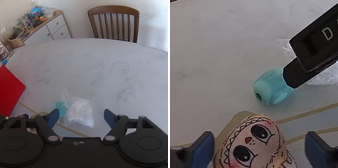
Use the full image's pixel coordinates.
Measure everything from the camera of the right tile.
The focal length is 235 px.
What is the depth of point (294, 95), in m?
0.217
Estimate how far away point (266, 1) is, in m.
0.354
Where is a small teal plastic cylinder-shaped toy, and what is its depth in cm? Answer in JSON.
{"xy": [270, 89], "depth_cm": 19.9}
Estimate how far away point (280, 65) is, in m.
0.249
